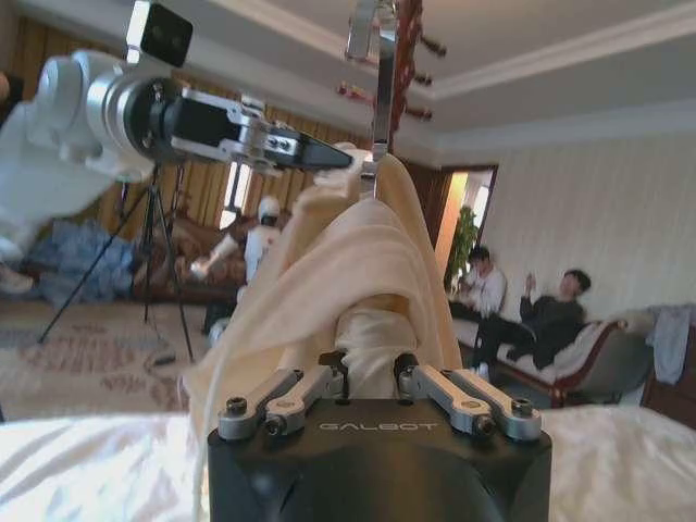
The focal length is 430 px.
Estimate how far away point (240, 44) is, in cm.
389.0
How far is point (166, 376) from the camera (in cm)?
233.1
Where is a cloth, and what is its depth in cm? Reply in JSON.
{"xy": [668, 339], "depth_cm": 259.1}
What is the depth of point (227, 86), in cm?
454.7
